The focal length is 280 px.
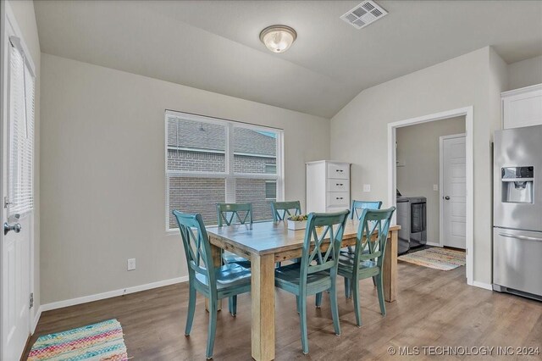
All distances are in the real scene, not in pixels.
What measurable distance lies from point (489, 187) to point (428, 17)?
6.38 ft

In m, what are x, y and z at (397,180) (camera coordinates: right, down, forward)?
(2.70, 0.01, 5.99)

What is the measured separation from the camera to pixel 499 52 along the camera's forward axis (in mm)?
3289

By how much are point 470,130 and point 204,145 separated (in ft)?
10.6

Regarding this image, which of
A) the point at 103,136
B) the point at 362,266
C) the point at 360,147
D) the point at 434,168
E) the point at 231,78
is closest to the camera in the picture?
the point at 362,266

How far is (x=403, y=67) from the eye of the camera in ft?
12.1

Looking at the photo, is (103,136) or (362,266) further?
(103,136)

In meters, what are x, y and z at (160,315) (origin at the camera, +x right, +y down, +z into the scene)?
(-0.98, 1.20, 2.50)

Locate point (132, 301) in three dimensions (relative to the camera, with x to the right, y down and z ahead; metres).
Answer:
(-1.39, 1.21, 2.82)

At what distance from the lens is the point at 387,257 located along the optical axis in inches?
109

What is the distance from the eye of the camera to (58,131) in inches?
106

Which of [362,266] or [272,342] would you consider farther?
[362,266]

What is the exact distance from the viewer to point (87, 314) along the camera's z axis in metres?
2.52

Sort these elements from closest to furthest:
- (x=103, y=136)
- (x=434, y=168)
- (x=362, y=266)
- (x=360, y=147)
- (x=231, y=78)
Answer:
1. (x=362, y=266)
2. (x=103, y=136)
3. (x=231, y=78)
4. (x=360, y=147)
5. (x=434, y=168)

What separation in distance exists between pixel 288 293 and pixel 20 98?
278 cm

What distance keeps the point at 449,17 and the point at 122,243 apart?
396cm

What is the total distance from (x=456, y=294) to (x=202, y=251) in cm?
272

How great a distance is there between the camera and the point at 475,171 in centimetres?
326

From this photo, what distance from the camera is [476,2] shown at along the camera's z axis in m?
2.43

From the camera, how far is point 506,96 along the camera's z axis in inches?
130

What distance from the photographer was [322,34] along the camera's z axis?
2.88 meters

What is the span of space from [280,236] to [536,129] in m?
2.77

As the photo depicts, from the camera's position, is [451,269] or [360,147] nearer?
[451,269]
